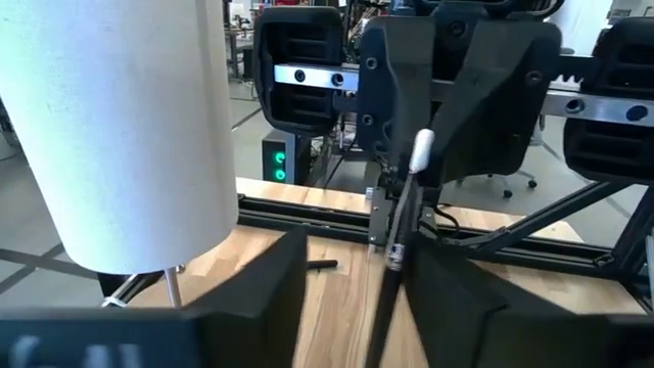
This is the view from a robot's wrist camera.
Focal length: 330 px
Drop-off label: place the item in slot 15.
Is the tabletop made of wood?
Yes

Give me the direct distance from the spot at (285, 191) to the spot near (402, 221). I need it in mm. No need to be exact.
656

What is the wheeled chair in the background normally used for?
Sitting on

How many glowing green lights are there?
Two

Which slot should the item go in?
The item should go in slot 15.

